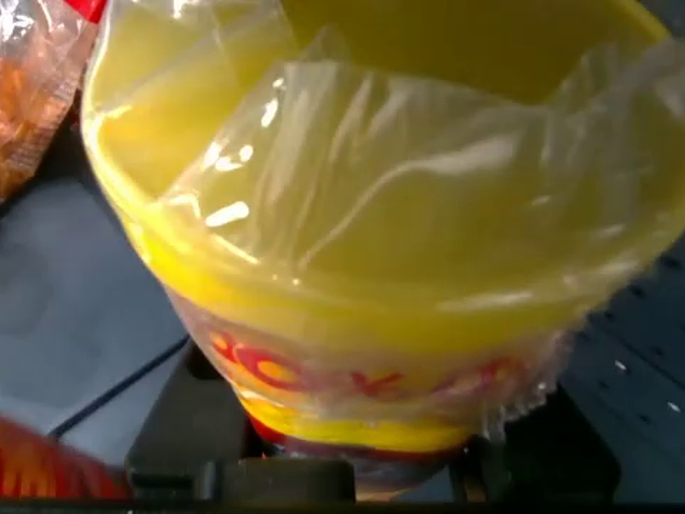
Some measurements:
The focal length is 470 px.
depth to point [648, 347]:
0.232 metres
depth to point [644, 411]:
0.255 metres
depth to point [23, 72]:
0.279 metres
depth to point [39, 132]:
0.309 metres
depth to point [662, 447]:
0.259 metres
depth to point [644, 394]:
0.249 metres
